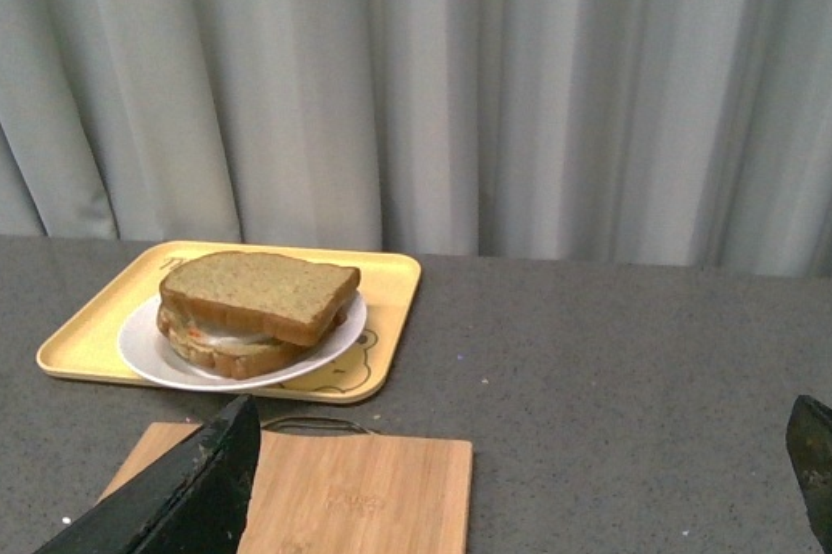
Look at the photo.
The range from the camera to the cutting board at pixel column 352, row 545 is 37.5cm.
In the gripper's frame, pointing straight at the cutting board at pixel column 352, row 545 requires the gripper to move down.
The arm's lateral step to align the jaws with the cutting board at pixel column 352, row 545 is 7.1cm to the left.
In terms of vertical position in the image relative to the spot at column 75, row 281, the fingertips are further down.
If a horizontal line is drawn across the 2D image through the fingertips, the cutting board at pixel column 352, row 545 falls below it.
